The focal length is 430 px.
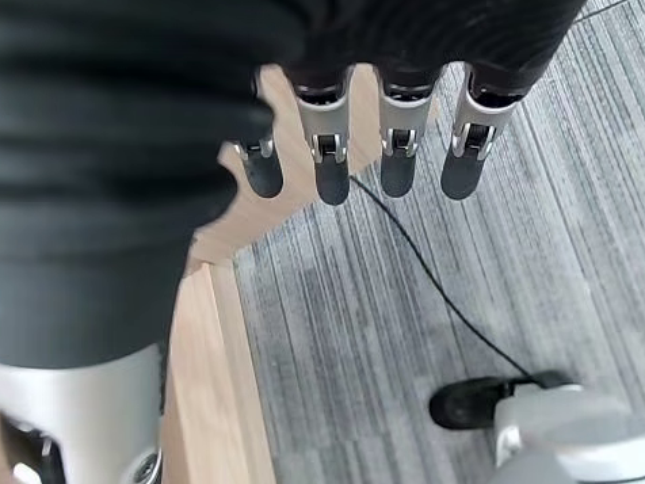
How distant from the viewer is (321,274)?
691 mm

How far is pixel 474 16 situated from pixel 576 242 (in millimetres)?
588

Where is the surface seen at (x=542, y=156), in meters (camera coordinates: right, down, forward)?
(0.303, -0.116, 0.609)

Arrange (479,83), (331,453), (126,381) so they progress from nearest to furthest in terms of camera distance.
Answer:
(126,381)
(479,83)
(331,453)

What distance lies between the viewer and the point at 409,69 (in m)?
0.091

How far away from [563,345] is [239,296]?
1.630 feet

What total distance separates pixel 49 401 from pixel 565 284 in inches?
24.44

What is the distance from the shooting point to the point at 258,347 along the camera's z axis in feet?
2.312

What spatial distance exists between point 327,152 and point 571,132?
558 millimetres

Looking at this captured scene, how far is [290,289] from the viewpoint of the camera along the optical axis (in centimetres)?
70.5

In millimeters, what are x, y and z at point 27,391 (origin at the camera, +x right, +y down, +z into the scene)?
(-43, 22, 59)

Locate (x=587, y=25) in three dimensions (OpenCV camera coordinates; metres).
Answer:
(0.365, -0.296, 0.626)

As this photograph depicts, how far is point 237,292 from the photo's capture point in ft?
2.411

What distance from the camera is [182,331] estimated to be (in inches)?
26.76

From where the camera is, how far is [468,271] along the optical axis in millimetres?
610

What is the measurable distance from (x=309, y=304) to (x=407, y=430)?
0.794ft

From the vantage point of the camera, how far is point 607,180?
0.575 metres

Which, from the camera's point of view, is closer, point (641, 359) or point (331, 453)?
point (641, 359)

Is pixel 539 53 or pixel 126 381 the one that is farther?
pixel 539 53

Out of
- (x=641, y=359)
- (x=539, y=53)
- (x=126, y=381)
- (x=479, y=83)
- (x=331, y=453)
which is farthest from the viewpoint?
(x=331, y=453)

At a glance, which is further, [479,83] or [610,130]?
[610,130]

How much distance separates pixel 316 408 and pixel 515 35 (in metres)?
0.642

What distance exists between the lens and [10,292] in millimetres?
50
